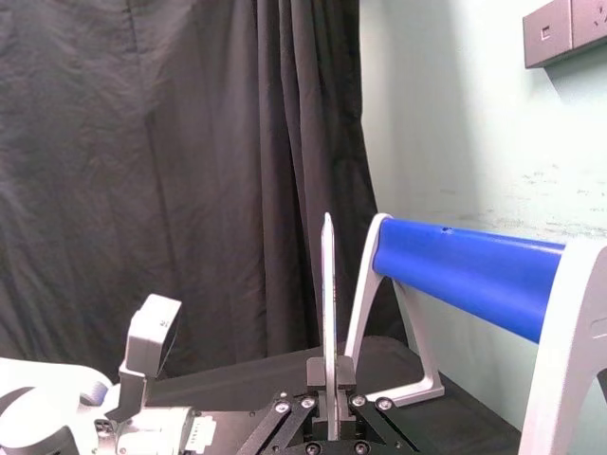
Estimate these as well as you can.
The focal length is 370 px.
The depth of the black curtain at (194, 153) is 1.129 meters.
